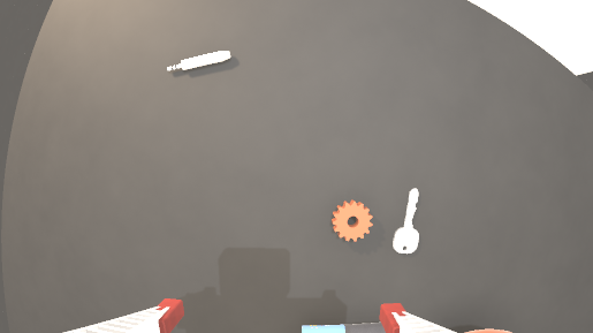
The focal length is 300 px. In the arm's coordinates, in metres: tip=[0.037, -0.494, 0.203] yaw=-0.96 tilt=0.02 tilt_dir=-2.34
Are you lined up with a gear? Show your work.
Gear: at (357, 226)
Spot straight below the gripper: (290, 241)
Gap right in the image ≈ 0.051 m
Gap up in the image ≈ 0.014 m
Image right, in the arm's axes = (cos(yaw), sin(yaw)) = (cos(-0.96), sin(-0.96)) = (0.574, -0.819)
Image up, in the arm's axes = (-sin(yaw), cos(yaw)) = (0.819, 0.574)
Move = gap right * image right + gap up * image up = 0.051 * (0.574, -0.819) + 0.014 * (0.819, 0.574) = (0.041, -0.034) m
New position = tip + move = (0.037, -0.494) + (0.041, -0.034) = (0.078, -0.528) m
Distance to move = sqrt(0.041^2 + (-0.034)^2) = 0.053 m
Lined up (within 0.02 m)? 0.053 >= 0.02, so no
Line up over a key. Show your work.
Key: at (407, 232)
Spot straight below the gripper: (290, 241)
Gap right in the image ≈ 0.093 m
Gap up in the image ≈ 0.008 m
Image right, in the arm's axes = (cos(yaw), sin(yaw)) = (cos(-0.96), sin(-0.96)) = (0.574, -0.819)
Image up, in the arm's axes = (-sin(yaw), cos(yaw)) = (0.819, 0.574)
Move = gap right * image right + gap up * image up = 0.093 * (0.574, -0.819) + 0.008 * (0.819, 0.574) = (0.060, -0.072) m
New position = tip + move = (0.037, -0.494) + (0.060, -0.072) = (0.097, -0.566) m
Distance to move = sqrt(0.060^2 + (-0.072)^2) = 0.094 m
Lined up before moving (within 0.02 m)? 0.094 >= 0.02, so no
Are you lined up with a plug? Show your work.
Plug: at (202, 60)
Spot straight below the gripper: (290, 241)
Gap right in the image ≈ -0.070 m
Gap up in the image ≈ 0.143 m
Image right, in the arm's axes = (cos(yaw), sin(yaw)) = (cos(-0.96), sin(-0.96)) = (0.574, -0.819)
Image up, in the arm's axes = (-sin(yaw), cos(yaw)) = (0.819, 0.574)
Move = gap right * image right + gap up * image up = -0.070 * (0.574, -0.819) + 0.143 * (0.819, 0.574) = (0.077, 0.139) m
New position = tip + move = (0.037, -0.494) + (0.077, 0.139) = (0.114, -0.355) m
Distance to move = sqrt(0.077^2 + 0.139^2) = 0.159 m
Lined up (within 0.02 m)? 0.159 >= 0.02, so no
